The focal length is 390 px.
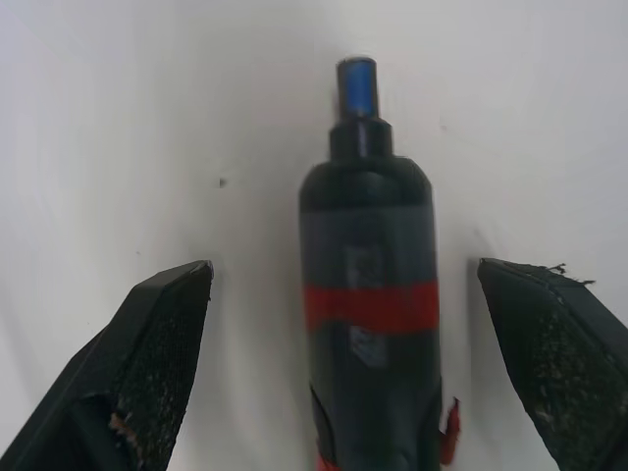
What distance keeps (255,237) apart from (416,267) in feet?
0.163

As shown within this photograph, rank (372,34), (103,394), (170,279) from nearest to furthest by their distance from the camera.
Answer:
(103,394)
(170,279)
(372,34)

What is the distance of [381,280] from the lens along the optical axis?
86 mm

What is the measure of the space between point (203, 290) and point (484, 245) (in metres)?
0.077

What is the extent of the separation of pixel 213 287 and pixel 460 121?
3.42 inches

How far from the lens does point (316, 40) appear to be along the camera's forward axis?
0.110m

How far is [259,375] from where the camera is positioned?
117 mm

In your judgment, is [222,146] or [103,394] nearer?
[103,394]

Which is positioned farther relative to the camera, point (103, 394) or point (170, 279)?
point (170, 279)

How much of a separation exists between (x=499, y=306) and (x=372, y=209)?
0.038 metres

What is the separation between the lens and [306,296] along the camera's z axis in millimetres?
96

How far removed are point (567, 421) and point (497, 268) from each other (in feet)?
0.113

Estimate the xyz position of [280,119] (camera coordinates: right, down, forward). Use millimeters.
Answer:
(-10, -35, 114)

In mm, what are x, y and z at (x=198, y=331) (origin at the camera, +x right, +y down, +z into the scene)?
(-27, 22, 91)

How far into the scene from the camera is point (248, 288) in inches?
4.60

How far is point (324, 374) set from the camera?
92 mm

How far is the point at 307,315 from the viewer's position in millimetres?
96

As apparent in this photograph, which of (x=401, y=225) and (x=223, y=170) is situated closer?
(x=401, y=225)

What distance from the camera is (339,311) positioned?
0.089 metres

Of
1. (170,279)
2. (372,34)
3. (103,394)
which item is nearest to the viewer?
(103,394)

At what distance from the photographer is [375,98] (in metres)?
0.098

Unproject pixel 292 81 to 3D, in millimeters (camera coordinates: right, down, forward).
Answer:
(-6, -45, 112)

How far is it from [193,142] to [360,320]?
7.5 cm
